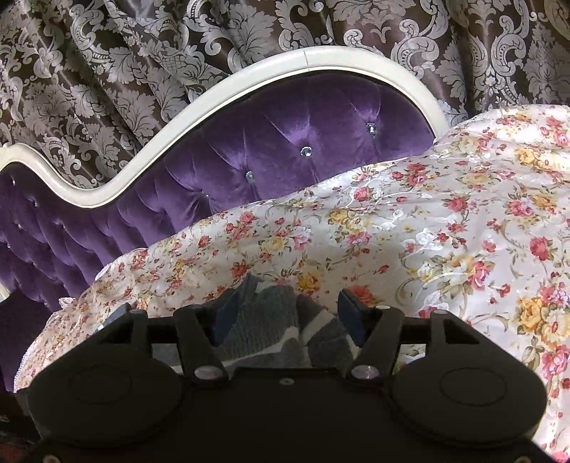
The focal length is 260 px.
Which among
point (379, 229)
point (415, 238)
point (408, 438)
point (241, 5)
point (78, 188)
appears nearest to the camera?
point (408, 438)

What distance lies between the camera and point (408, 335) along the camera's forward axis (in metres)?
0.082

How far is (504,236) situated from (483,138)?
17.4cm

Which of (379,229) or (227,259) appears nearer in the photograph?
(379,229)

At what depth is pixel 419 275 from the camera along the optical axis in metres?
0.186

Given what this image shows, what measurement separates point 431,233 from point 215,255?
10.47 inches

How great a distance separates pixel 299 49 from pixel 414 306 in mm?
355

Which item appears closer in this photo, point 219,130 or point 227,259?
point 227,259

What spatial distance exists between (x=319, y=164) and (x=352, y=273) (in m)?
0.198

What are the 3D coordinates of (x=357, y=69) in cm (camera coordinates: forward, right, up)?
(31.7, 9.8, 22.9)

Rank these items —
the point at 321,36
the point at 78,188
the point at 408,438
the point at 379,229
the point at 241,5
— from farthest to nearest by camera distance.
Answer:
the point at 78,188
the point at 321,36
the point at 241,5
the point at 379,229
the point at 408,438

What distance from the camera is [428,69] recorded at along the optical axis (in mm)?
313

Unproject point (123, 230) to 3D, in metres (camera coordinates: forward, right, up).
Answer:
(0.496, -0.354, 0.003)

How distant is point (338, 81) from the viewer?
32.2 centimetres

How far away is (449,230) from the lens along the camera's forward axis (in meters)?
0.203

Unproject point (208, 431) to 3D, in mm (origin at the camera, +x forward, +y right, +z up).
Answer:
(38, -15, -38)

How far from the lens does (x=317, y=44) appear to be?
1.080 feet

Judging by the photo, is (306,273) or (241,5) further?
(241,5)

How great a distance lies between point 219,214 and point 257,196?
6.6 cm

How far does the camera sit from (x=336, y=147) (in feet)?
1.167

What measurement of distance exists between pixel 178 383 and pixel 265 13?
428 mm

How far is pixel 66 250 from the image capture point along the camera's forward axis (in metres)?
0.521

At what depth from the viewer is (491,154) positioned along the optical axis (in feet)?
0.790
